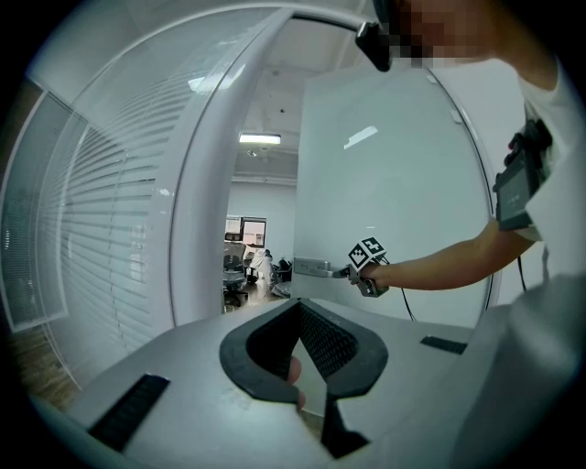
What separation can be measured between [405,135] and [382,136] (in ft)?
0.34

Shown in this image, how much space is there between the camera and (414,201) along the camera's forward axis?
0.42 meters

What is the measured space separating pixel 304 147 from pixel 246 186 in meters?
3.20

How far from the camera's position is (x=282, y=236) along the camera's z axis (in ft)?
10.43

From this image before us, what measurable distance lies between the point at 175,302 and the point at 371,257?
0.39 m

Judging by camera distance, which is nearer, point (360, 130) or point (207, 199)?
point (207, 199)

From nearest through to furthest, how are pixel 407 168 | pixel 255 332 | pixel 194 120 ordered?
pixel 255 332
pixel 194 120
pixel 407 168

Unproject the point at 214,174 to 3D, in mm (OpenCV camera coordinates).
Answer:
(-85, -63, 130)

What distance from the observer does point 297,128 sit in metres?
2.30

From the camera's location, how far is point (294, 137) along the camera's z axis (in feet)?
8.32

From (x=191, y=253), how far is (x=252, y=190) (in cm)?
372.9

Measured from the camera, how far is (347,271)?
1.362ft

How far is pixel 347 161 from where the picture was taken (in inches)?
23.28

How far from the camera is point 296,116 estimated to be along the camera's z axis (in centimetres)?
203.5

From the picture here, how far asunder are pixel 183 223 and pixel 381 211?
59.7 cm

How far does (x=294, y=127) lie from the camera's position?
2274 mm

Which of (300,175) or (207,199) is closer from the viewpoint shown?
(207,199)

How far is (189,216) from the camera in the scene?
11.5 cm

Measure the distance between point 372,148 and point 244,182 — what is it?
3644 mm

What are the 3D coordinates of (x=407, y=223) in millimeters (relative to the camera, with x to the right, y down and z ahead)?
(426, -37, 429)

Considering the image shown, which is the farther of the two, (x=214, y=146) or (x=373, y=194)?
(x=373, y=194)

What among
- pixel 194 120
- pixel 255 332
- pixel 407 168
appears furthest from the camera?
pixel 407 168

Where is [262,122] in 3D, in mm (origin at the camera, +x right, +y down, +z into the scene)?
(-593, -2099, 2178)
